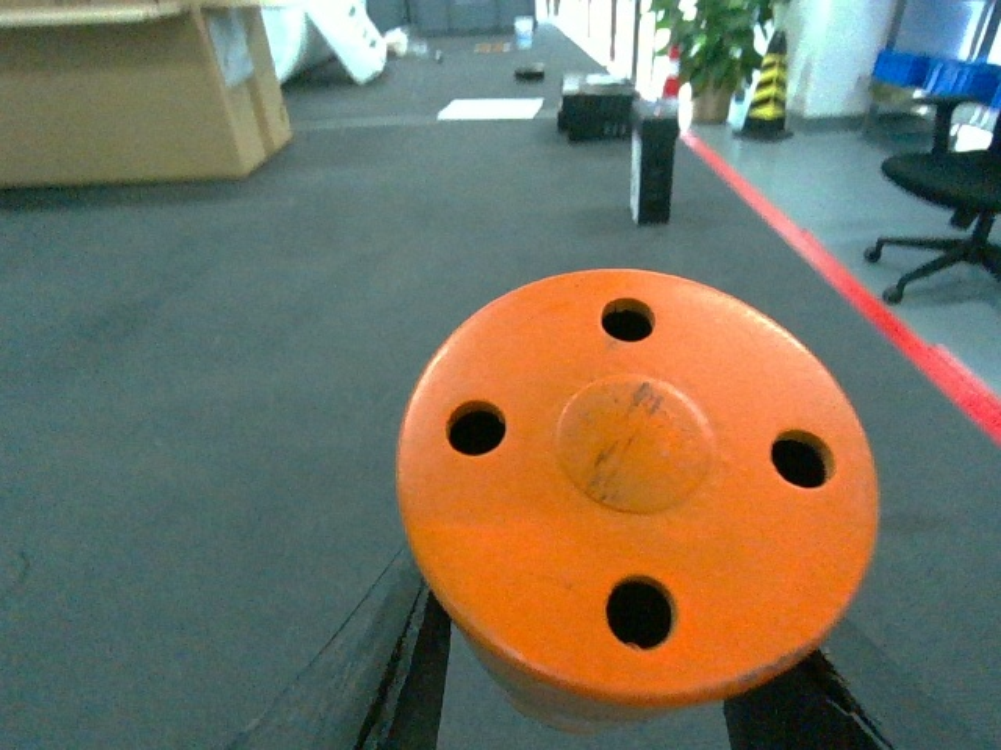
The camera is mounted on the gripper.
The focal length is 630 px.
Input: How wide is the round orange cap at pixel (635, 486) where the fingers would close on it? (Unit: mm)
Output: 49 millimeters
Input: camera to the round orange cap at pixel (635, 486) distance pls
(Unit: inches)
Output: 2.5 inches
